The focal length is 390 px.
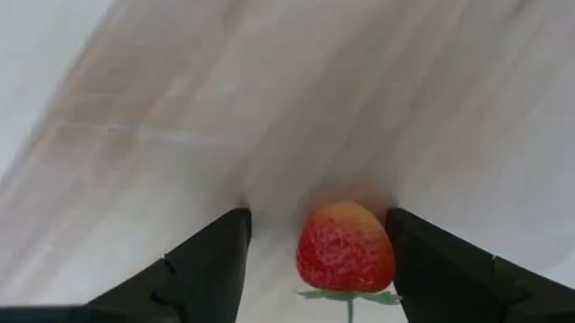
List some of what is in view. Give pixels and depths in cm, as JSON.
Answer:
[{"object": "strawberry", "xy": [346, 248], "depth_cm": 9.3}]

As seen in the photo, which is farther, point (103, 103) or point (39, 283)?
point (39, 283)

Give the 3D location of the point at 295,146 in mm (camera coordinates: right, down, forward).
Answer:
(2, -4, 97)

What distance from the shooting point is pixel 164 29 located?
0.087m

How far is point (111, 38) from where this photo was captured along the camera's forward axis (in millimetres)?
88

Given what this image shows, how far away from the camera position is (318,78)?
90mm

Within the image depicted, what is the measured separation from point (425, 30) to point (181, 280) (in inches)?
2.85

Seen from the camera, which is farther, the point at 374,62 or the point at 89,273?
the point at 89,273

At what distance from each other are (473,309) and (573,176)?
0.057 m

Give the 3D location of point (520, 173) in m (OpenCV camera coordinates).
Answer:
(0.059, 0.003, 0.098)

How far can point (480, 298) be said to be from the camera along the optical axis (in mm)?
63

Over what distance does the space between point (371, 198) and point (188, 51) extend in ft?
0.193

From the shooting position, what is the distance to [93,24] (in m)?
0.086

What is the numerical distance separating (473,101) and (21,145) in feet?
0.373

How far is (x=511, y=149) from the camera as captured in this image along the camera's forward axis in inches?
3.77

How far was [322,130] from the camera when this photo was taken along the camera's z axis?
3.74 inches

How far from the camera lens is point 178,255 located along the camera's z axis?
7.5 cm

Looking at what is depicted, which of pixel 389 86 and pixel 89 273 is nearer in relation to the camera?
pixel 389 86
